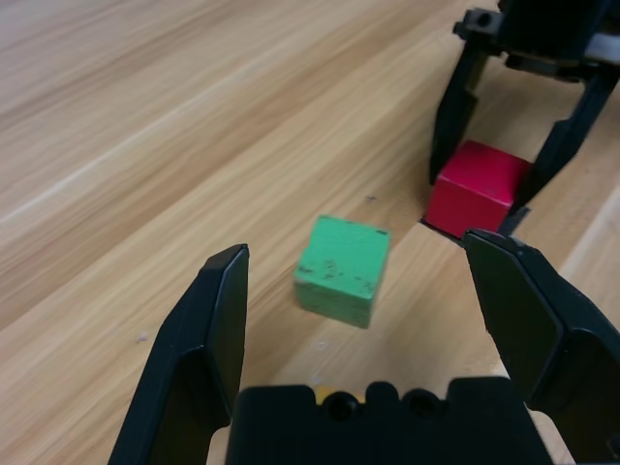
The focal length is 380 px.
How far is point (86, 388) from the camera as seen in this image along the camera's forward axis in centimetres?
18.8

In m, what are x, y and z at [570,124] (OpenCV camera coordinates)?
(0.125, -0.053, 0.183)

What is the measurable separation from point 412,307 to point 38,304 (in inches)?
8.28

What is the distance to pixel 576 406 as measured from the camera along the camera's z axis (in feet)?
0.244

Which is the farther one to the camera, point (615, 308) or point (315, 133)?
point (315, 133)

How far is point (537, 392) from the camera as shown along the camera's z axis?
80mm

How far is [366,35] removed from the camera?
355 mm

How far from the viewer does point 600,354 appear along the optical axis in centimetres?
6.9

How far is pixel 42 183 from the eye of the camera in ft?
0.889

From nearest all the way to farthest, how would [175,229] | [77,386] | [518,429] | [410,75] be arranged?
1. [518,429]
2. [77,386]
3. [175,229]
4. [410,75]

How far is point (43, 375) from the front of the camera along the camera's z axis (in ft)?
0.631

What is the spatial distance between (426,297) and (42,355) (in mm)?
207

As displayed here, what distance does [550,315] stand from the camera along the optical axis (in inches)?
3.03

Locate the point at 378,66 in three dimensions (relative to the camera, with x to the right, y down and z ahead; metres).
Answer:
(0.059, -0.147, 0.331)

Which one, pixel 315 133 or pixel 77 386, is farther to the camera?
pixel 315 133

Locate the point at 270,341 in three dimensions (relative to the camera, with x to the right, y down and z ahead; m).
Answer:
(-0.021, 0.056, 0.200)

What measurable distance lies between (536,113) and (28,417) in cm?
37.3

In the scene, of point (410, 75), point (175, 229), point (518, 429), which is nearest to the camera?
point (518, 429)

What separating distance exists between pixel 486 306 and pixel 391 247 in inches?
4.86

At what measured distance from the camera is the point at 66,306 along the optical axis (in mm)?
215

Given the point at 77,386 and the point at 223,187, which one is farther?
the point at 223,187

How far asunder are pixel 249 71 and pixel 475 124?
0.641 feet

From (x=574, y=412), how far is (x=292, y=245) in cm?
17.4
